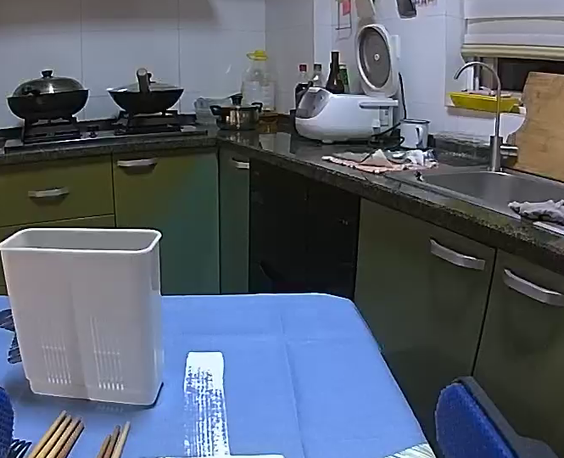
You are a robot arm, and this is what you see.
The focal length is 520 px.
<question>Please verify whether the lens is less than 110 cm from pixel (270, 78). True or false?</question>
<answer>false</answer>
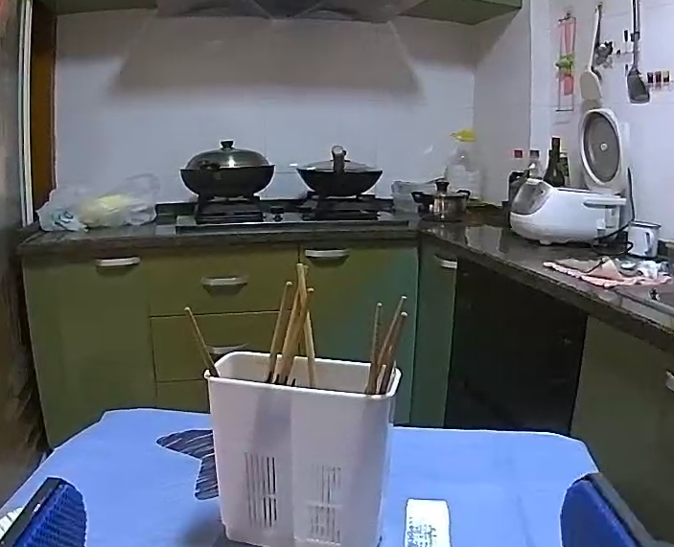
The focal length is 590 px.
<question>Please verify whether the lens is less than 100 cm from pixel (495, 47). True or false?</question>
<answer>false</answer>
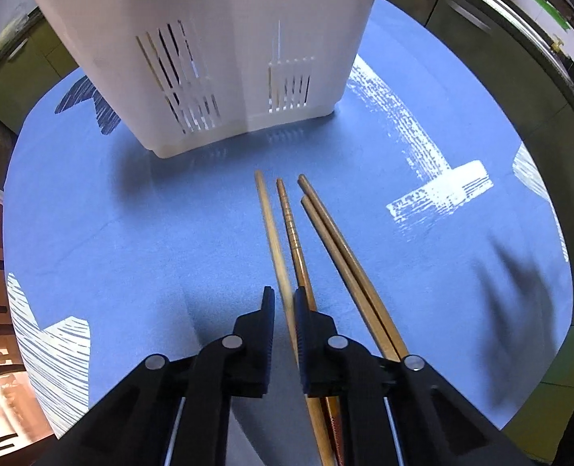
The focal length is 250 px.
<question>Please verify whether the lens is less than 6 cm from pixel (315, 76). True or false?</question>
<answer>false</answer>
